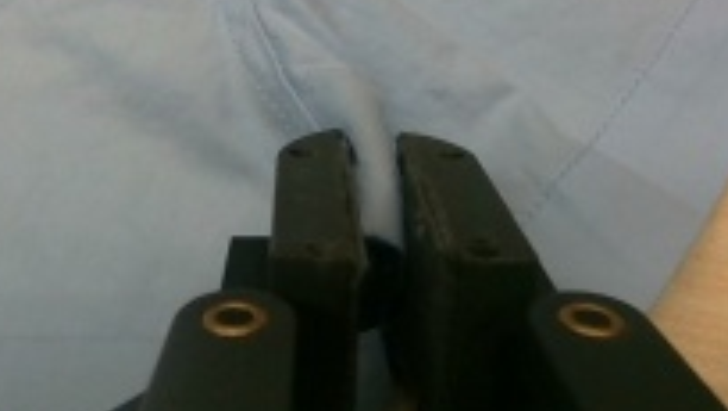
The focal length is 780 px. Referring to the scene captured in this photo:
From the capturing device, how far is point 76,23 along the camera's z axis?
0.117 m

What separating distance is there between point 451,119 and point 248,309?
4.9cm

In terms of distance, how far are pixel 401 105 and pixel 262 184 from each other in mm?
23

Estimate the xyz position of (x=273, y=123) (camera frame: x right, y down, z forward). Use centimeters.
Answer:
(-1.3, -1.1, 10.7)

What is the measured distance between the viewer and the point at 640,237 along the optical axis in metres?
0.099

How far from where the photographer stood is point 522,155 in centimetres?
10.3

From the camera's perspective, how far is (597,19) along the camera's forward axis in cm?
11.9

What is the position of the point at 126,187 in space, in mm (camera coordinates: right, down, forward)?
(-32, -2, 101)

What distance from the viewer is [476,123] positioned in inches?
4.24

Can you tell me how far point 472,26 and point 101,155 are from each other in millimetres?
58

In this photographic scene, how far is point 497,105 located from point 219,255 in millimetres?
43

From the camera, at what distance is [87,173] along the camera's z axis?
10.2cm

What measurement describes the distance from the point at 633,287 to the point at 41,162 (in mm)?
78

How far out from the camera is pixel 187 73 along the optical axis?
11.1cm

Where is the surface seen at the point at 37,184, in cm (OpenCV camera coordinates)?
(-4.4, -0.3, 10.1)

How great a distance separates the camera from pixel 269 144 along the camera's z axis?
10.5 cm

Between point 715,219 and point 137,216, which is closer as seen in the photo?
point 137,216

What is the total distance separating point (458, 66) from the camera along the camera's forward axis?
0.113m

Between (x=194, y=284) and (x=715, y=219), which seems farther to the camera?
(x=715, y=219)
